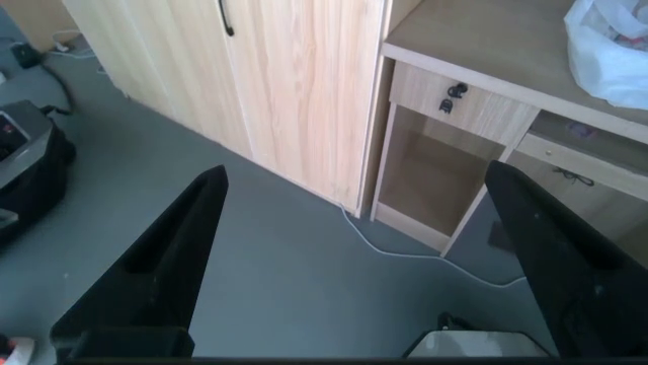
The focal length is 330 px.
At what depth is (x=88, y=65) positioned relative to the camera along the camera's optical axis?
65.58 inches

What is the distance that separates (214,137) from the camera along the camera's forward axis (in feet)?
4.255

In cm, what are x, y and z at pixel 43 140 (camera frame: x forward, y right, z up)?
(109.9, -92.3, 15.7)

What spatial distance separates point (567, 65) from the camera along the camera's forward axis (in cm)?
62.9

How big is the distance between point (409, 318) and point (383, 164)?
0.472 meters

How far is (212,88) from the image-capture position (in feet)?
3.533

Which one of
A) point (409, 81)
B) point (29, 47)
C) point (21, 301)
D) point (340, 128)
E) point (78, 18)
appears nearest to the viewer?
point (409, 81)

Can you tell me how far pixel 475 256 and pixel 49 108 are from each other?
5.349ft

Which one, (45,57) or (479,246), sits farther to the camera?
(45,57)

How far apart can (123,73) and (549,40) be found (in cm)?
143.3

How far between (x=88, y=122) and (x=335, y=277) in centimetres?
124.6

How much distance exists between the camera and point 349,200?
3.662 feet

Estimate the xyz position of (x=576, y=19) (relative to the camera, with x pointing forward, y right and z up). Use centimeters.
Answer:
(60.2, 44.7, 30.0)

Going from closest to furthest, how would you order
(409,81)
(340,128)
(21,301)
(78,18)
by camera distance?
(409,81) < (340,128) < (21,301) < (78,18)

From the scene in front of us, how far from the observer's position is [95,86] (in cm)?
157.5

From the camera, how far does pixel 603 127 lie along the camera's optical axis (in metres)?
0.569

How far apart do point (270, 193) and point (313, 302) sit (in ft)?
1.438

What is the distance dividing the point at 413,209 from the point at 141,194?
979mm

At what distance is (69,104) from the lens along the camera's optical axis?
149.9 cm

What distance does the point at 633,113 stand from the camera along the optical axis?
1.800 ft

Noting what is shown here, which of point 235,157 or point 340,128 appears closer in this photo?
point 340,128

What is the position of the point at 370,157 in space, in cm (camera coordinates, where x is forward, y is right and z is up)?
(94.2, 12.6, 8.5)
